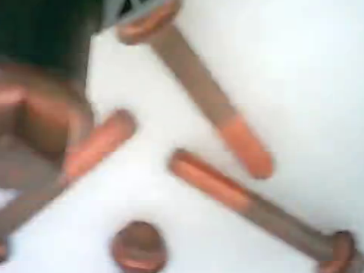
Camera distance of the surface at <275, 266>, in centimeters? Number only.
19
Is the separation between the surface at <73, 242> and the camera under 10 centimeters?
Nope
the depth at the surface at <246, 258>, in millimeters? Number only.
194
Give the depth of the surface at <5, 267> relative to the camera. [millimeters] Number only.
183
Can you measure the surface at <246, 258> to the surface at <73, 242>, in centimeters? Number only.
10
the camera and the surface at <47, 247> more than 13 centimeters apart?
Yep
